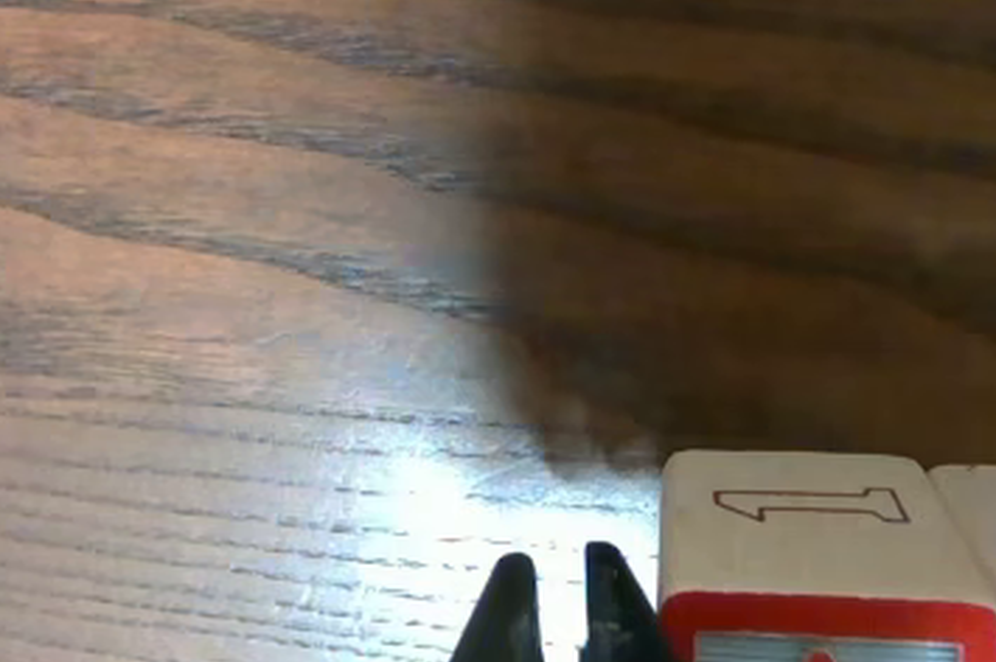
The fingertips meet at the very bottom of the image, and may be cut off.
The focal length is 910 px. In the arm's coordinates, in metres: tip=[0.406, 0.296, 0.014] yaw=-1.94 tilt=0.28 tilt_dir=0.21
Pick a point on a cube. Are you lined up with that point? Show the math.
Cube: at (829, 593)
Spot straight below the gripper: (559, 544)
Offset right in the picture ≈ 0.027 m
Offset up in the picture ≈ 0.013 m, after correcting for the viewing angle (in raw pixels, the point is below the landing spot)
Picture right, in the arm's axes = (cos(yaw), sin(yaw)) = (cos(-1.94), sin(-1.94)) = (-0.361, -0.933)
Picture up, in the arm's axes = (-sin(yaw), cos(yaw)) = (0.933, -0.361)
Move = offset right × picture right + offset up × picture up = 0.027 × (-0.361, -0.933) + 0.013 × (0.933, -0.361) = (0.002, -0.030) m
New position = tip + move = (0.406, 0.296) + (0.002, -0.030) = (0.408, 0.266) m
Length of the move = √(0.002² + (-0.030)²) = 0.030 m
Lined up (within 0.02 m)? 0.030 ≥ 0.02, so no
